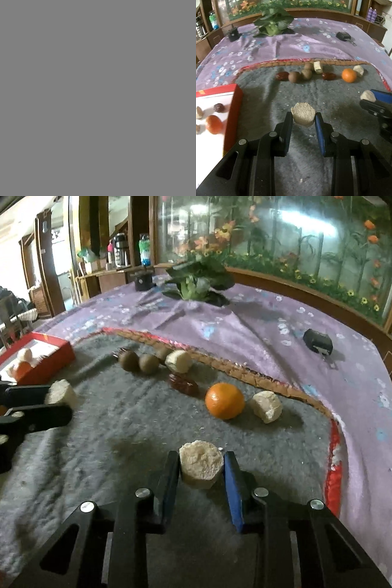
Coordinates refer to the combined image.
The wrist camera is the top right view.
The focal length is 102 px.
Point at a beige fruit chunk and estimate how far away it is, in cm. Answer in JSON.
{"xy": [303, 115], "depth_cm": 11.3}
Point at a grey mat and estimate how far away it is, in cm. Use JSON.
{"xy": [264, 102], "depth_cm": 17.6}
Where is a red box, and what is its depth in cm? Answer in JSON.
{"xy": [238, 97], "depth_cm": 16.5}
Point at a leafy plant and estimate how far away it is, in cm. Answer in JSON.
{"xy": [273, 23], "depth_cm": 30.4}
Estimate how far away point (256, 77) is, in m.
0.213
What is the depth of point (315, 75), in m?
0.220
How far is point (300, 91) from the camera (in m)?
0.195
